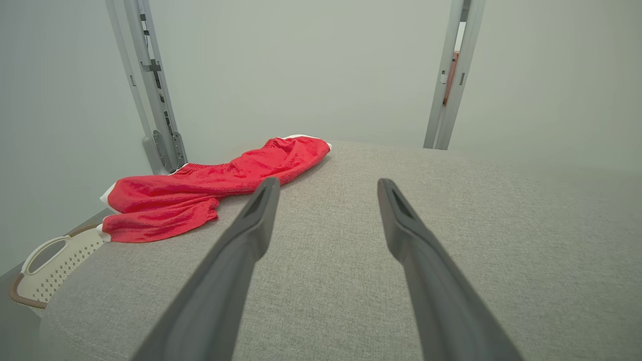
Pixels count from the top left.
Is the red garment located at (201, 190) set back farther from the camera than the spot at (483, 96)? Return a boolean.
false
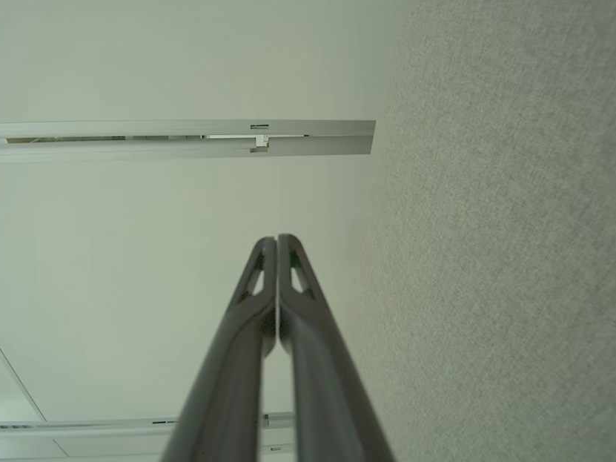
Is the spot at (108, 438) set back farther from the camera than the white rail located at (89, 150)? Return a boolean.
true
